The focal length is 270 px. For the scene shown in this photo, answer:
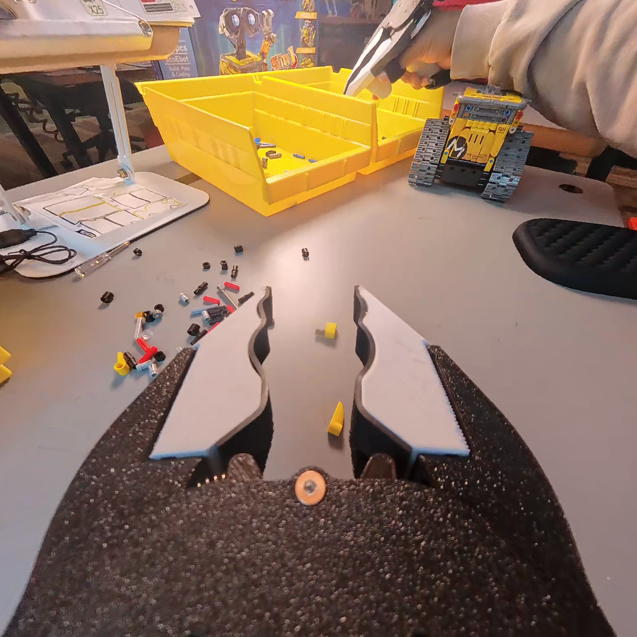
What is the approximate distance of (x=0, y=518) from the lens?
0.461 ft

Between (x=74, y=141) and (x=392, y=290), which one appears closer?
(x=392, y=290)

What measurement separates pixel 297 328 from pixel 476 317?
0.169 m

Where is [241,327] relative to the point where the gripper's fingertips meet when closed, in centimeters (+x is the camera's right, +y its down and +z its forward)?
(-3.0, 1.8, -4.9)

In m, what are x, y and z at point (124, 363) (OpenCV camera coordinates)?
(-0.142, 0.033, 0.196)

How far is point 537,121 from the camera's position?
0.511 meters

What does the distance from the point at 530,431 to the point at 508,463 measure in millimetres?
165

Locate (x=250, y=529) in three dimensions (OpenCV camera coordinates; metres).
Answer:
(-0.012, 0.037, 0.046)

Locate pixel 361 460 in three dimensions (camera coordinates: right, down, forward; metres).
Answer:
(0.027, 0.089, 0.166)

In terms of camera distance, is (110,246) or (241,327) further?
(110,246)

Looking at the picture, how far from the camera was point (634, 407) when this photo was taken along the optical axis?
0.646ft

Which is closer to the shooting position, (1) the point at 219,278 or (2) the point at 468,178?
(1) the point at 219,278

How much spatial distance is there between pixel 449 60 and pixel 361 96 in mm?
223

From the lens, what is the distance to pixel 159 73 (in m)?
0.463

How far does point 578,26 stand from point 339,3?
0.467 meters

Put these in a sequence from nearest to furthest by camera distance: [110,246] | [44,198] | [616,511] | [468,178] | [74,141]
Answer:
1. [616,511]
2. [110,246]
3. [44,198]
4. [468,178]
5. [74,141]

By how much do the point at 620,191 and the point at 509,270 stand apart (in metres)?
3.026

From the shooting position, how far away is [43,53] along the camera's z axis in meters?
0.216

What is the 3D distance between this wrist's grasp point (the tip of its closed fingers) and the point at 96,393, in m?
0.174

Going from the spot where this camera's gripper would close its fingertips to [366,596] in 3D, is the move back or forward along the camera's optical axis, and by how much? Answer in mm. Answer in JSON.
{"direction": "back", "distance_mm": 113}

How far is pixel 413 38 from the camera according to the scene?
38.6cm

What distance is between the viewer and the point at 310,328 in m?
0.235

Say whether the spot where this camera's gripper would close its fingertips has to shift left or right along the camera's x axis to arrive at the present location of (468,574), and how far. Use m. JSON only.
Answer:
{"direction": "right", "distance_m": 0.023}

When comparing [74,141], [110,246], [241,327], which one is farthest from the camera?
[74,141]

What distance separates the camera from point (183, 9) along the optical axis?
29.4 centimetres

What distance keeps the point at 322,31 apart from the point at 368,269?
2.091 feet

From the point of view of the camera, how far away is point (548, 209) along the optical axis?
406mm
